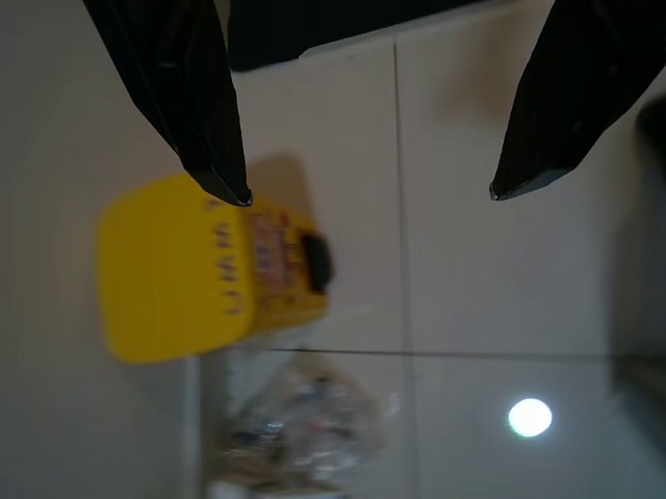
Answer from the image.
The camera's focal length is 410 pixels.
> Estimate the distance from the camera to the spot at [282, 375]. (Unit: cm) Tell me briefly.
Estimated at 73.3 centimeters.
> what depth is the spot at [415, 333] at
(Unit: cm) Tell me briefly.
Around 64.7 centimeters.
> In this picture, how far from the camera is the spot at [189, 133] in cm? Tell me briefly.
The spot at [189, 133] sits about 7.8 centimeters away.
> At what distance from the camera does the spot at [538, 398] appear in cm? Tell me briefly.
The camera is 58.2 centimeters from the spot at [538, 398].
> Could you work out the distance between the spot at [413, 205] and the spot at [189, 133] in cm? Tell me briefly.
61.1 centimeters
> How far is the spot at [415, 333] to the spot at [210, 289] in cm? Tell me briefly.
Roughly 32.9 centimeters.
